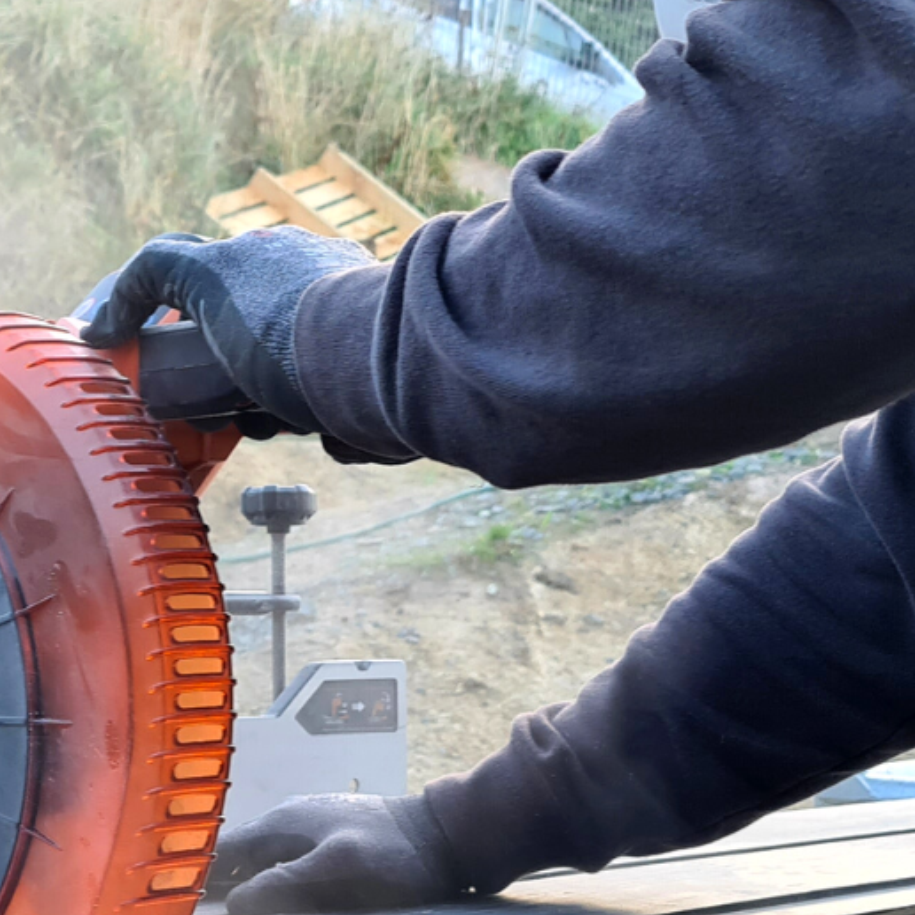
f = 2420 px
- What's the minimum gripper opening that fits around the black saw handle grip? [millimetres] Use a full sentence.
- Edge to edge, the black saw handle grip spans 46 mm.
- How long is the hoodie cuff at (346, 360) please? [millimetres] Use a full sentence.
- Judging from the image, the hoodie cuff at (346, 360) is about 84 mm long.
